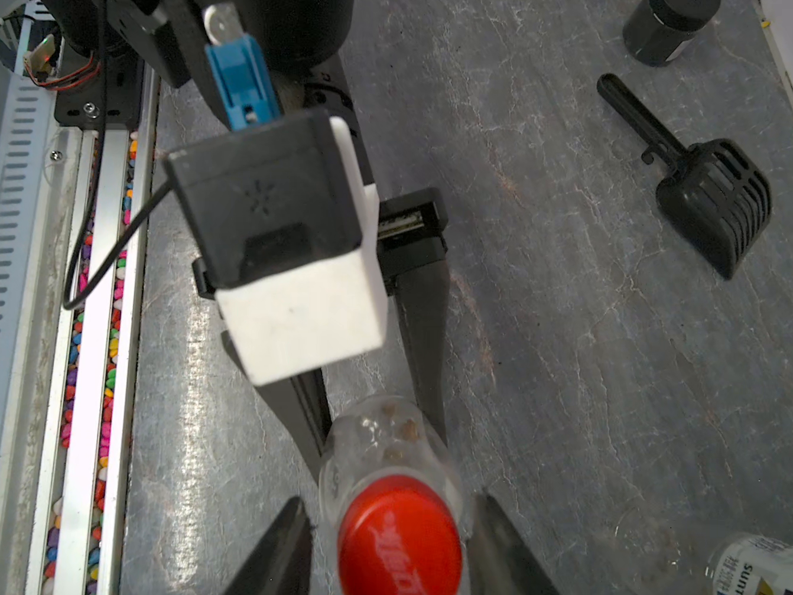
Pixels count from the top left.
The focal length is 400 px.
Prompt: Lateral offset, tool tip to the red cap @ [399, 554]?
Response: right by 0.002 m

